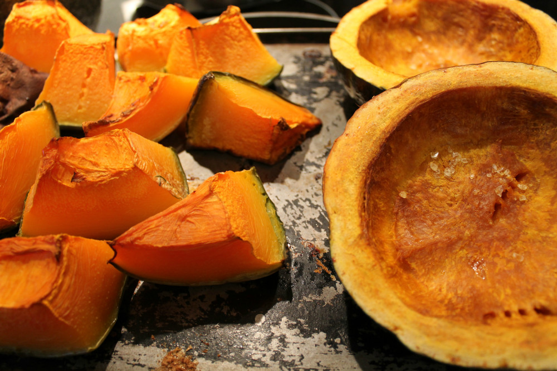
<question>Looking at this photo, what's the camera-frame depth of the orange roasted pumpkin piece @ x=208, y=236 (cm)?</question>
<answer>Its depth is about 20.4 cm.</answer>
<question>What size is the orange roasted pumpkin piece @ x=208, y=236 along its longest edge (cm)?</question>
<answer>Probably 7.2 cm.</answer>
